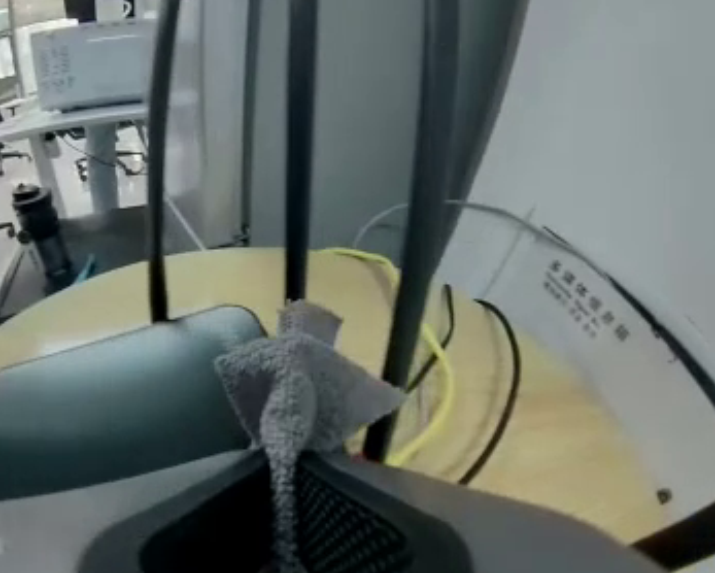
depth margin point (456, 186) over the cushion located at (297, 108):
no cushion in view
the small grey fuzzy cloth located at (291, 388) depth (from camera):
3.9 inches
